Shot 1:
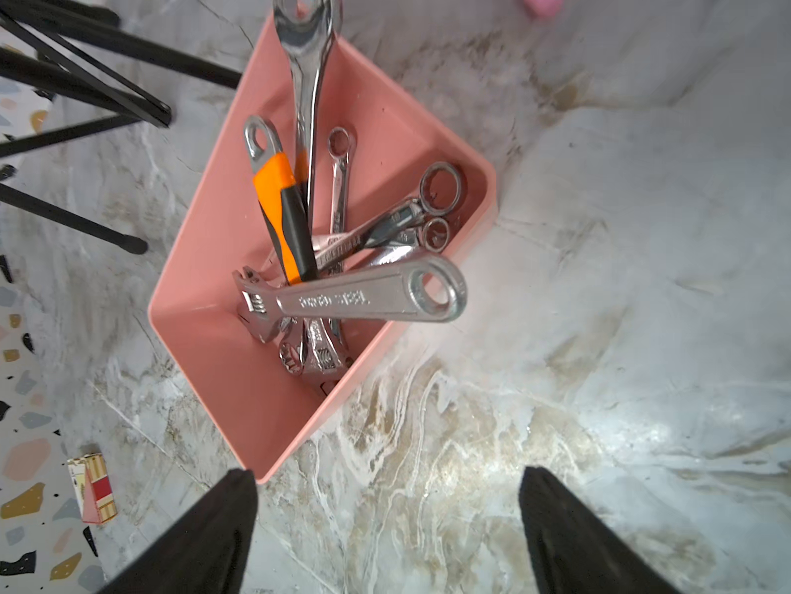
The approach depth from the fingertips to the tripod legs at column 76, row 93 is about 250 mm.
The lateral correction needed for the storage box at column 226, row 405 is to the left.
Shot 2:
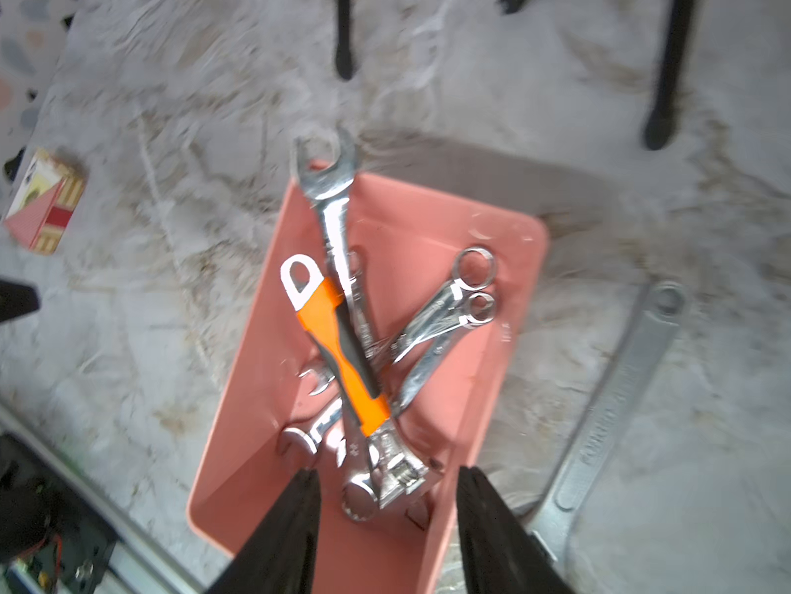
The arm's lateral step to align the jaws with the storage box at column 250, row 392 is 98 mm left.
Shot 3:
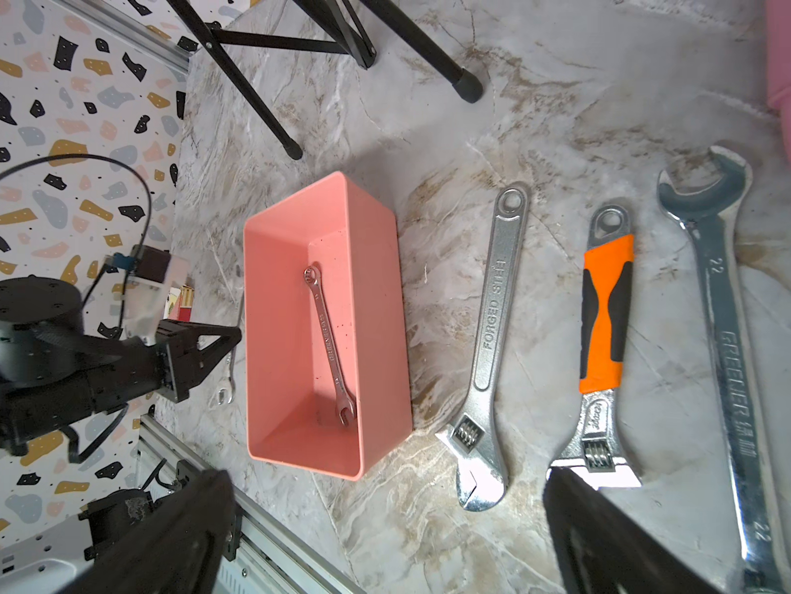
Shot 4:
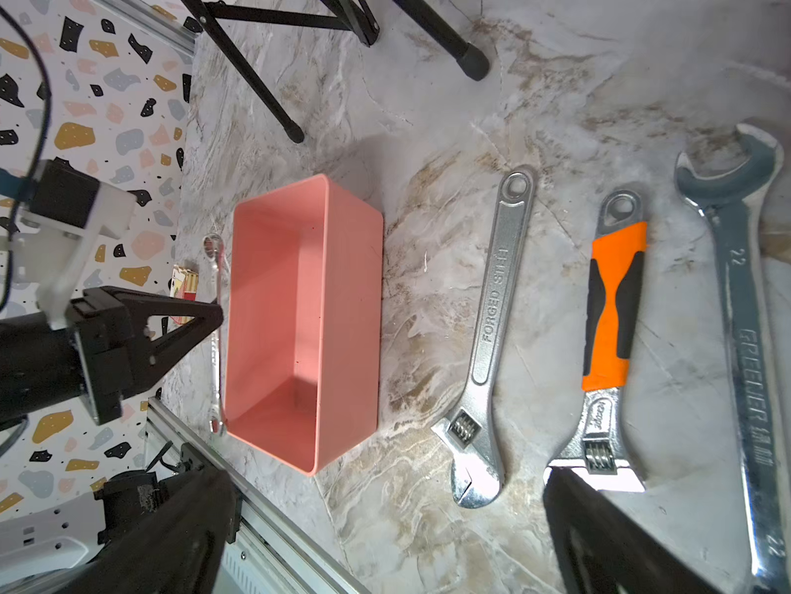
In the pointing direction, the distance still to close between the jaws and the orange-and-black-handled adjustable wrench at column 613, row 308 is 120 mm.
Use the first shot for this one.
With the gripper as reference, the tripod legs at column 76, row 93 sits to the left.
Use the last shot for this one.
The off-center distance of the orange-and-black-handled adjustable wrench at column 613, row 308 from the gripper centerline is 137 mm right.
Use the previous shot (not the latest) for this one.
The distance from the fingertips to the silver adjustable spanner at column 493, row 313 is 202 mm.
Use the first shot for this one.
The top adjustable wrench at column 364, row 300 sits 83 mm from the gripper's fingertips.
